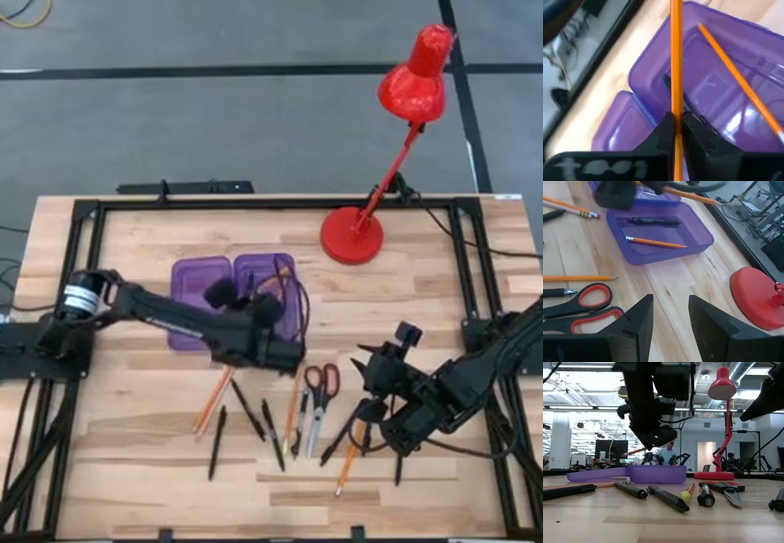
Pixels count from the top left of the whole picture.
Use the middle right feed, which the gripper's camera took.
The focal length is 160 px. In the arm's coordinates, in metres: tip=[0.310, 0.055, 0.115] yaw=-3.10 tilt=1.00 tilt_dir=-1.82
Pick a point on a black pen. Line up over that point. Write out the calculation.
Black pen: pixel (655, 221)
Going straight down, the gripper lands at: (622, 339)
Error right in the picture ≈ 0.045 m
Error up in the picture ≈ 0.256 m
Picture right, in the arm's axes = (cos(yaw), sin(yaw)) = (cos(-3.10), sin(-3.10)) = (-0.999, -0.042)
Picture up, in the arm's axes = (-sin(yaw), cos(yaw)) = (0.042, -0.999)
Move = error right × picture right + error up × picture up = 0.045 × (-0.999, -0.042) + 0.256 × (0.042, -0.999) = (-0.034, -0.258) m
New position = tip + move = (0.310, 0.055) + (-0.034, -0.258) = (0.276, -0.203) m
Length of the move = √((-0.034)² + (-0.258)²) = 0.260 m
Lined up before moving (within 0.02 m)? 0.260 ≥ 0.02, so no
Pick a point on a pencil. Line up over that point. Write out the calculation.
Pencil: pixel (656, 242)
Going straight down, the gripper lands at: (622, 339)
Error right in the picture ≈ 0.045 m
Error up in the picture ≈ 0.189 m
Picture right, in the arm's axes = (cos(yaw), sin(yaw)) = (cos(-3.10), sin(-3.10)) = (-0.999, -0.042)
Picture up, in the arm's axes = (-sin(yaw), cos(yaw)) = (0.042, -0.999)
Move = error right × picture right + error up × picture up = 0.045 × (-0.999, -0.042) + 0.189 × (0.042, -0.999) = (-0.037, -0.191) m
New position = tip + move = (0.310, 0.055) + (-0.037, -0.191) = (0.273, -0.136) m
Length of the move = √((-0.037)² + (-0.191)²) = 0.195 m
Lined up before moving (within 0.02 m)? 0.195 ≥ 0.02, so no
